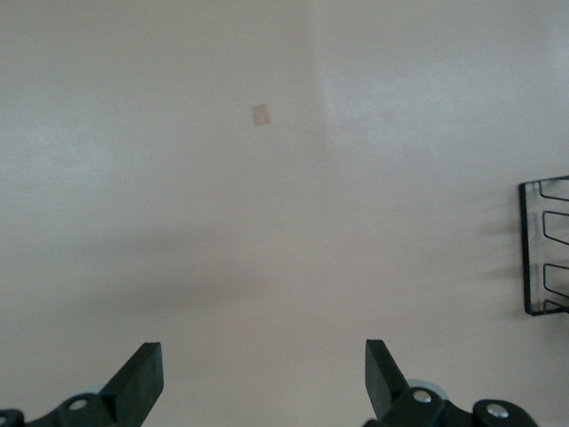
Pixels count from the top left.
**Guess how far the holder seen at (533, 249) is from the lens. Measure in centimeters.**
56.9 cm

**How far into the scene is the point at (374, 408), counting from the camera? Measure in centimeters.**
13.6 cm

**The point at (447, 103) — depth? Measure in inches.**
21.0 in

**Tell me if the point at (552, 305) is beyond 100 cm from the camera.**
No

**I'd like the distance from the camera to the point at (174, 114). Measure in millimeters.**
527 mm

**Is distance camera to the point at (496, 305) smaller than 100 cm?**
Yes

